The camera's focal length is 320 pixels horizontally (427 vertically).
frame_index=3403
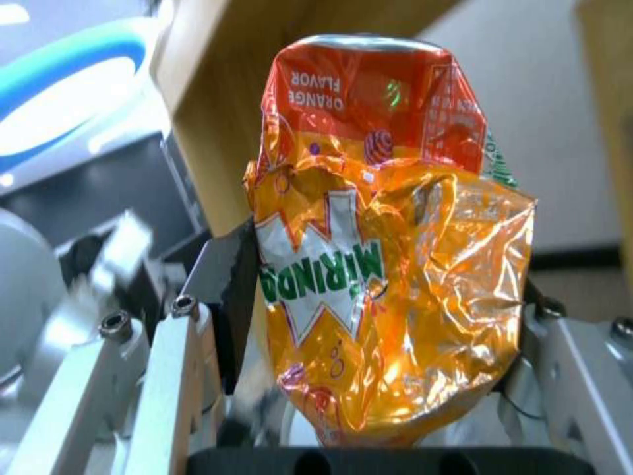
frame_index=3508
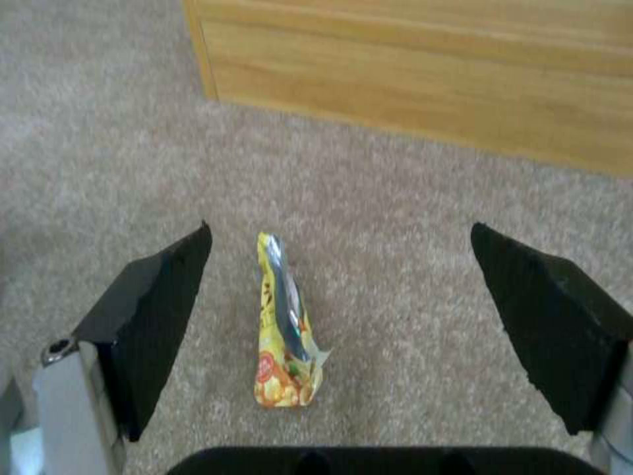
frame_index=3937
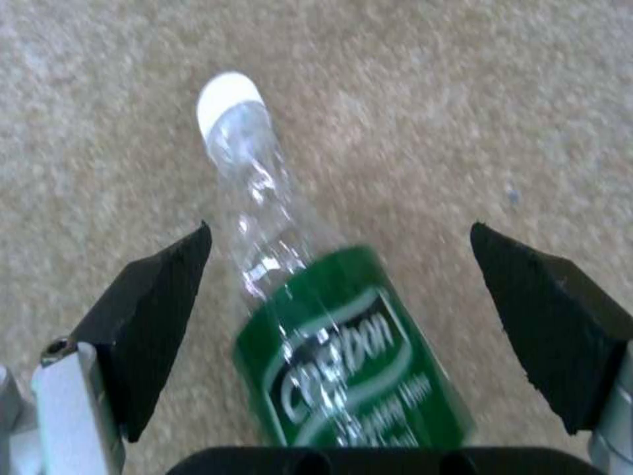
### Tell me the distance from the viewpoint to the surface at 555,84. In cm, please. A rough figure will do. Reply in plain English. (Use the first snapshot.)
The camera is 59 cm from the surface at 555,84.

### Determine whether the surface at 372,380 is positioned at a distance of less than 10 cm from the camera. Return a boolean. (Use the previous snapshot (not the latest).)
False

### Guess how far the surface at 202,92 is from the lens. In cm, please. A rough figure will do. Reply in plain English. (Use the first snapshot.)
I'd estimate 59 cm.

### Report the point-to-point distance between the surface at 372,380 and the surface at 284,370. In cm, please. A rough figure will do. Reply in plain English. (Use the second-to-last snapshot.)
Just about 6 cm.

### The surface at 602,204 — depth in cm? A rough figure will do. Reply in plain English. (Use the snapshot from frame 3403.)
It's about 60 cm away.

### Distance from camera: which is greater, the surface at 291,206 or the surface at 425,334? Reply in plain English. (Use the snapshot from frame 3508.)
the surface at 291,206

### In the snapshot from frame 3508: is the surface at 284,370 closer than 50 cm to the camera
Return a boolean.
True

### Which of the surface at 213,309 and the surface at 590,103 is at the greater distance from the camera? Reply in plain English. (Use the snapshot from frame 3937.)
My answer is the surface at 590,103.

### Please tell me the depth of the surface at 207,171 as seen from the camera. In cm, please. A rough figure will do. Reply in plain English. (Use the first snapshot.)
Approximately 60 cm.

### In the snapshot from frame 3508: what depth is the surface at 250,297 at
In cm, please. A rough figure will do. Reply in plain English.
The depth is 23 cm.

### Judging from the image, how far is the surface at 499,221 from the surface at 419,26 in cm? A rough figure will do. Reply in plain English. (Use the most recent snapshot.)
Just about 11 cm.

